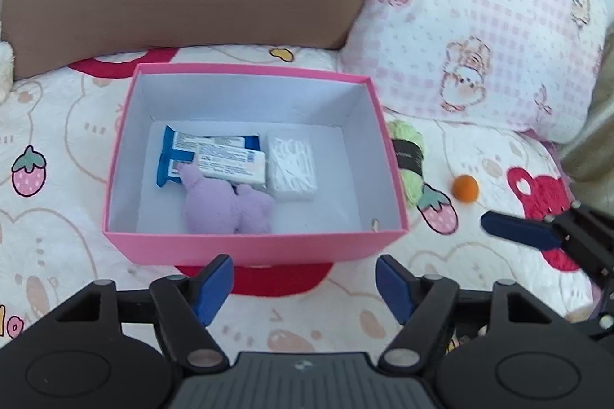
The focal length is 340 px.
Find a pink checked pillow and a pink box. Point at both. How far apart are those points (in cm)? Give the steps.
Pink checked pillow: pixel (479, 23), depth ≈ 44.7 cm
Pink box: pixel (253, 245), depth ≈ 29.1 cm
Offset in the image plane ≈ 45.9 cm
Depth offset = 44.7 − 29.1 = 15.6 cm
Straight-line distance = √(offset in the image plane² + depth offset²) = √(45.9² + 15.6²) = 48.5 cm
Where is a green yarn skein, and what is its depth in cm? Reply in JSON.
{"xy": [407, 157], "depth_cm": 40.0}
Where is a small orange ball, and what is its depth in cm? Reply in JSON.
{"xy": [466, 187], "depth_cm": 45.2}
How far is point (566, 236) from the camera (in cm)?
15.7
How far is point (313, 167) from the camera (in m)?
0.411
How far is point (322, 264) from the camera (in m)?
0.376
